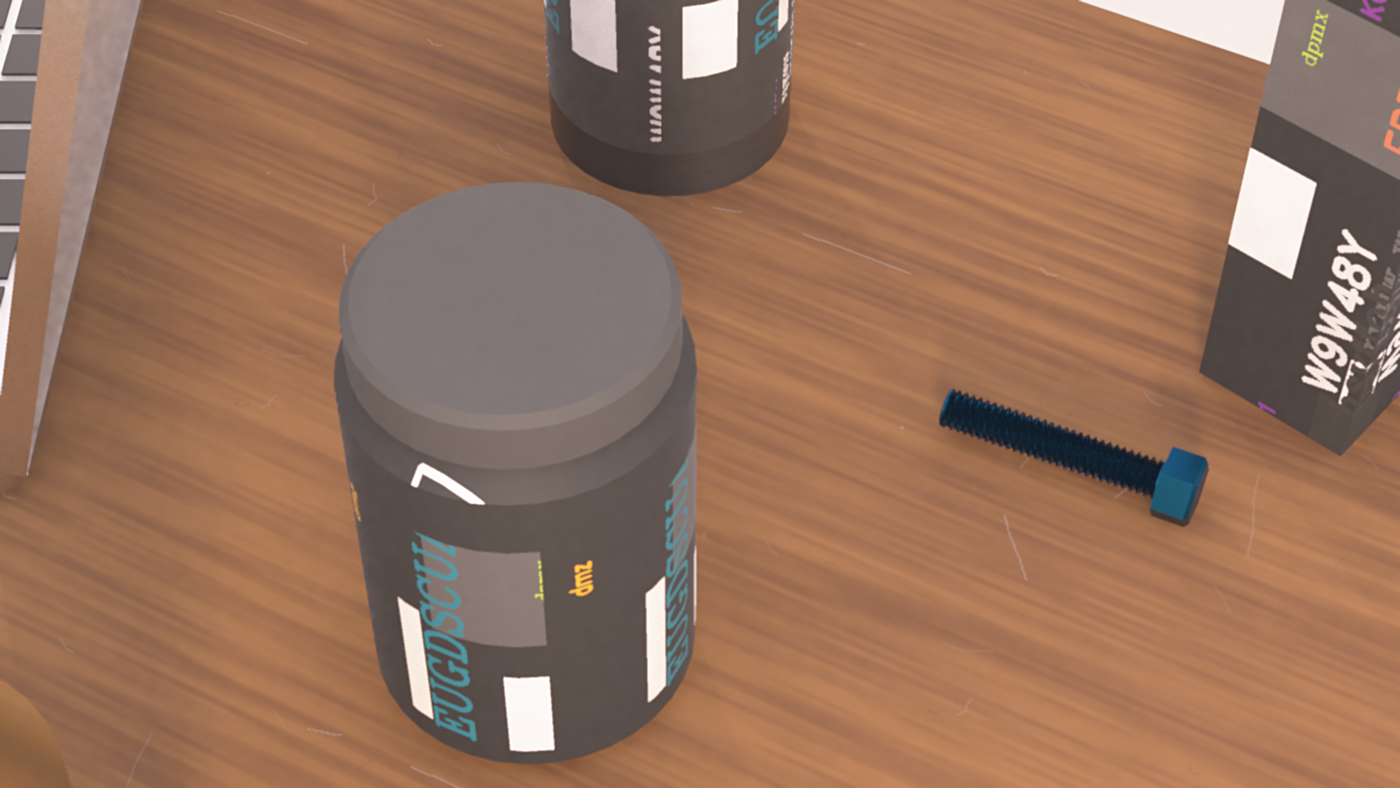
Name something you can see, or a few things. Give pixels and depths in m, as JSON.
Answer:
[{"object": "bolt", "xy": [1085, 454], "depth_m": 0.579}]

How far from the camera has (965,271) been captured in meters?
0.633

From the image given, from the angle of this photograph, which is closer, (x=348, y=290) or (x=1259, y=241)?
(x=348, y=290)

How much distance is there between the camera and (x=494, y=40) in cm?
69.2

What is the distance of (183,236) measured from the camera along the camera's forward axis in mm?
640

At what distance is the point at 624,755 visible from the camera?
1.757 ft

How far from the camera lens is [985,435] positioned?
23.07 inches

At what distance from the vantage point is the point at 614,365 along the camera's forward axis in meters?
0.458

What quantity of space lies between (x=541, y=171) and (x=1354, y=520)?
0.228 m

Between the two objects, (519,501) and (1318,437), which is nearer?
(519,501)

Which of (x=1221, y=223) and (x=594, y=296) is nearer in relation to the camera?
(x=594, y=296)

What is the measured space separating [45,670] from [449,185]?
0.175m

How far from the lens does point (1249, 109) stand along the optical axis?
2.213 ft

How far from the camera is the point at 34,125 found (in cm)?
49.4

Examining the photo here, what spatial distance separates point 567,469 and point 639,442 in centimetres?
1.5

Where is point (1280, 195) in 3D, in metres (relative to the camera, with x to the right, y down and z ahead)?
(0.130, -0.044, 0.556)

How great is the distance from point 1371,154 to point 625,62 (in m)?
0.187

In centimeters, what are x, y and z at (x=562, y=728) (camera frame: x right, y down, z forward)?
(-2.9, 7.0, 51.8)
